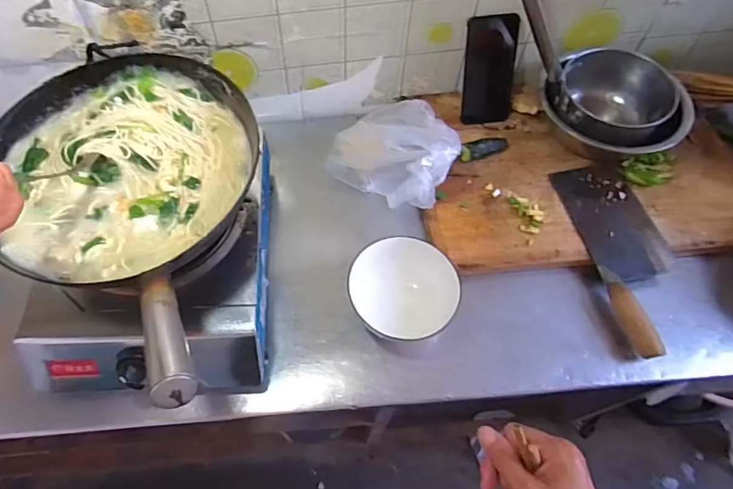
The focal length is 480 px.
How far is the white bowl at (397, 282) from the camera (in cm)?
63.2
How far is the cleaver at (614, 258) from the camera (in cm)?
66.1
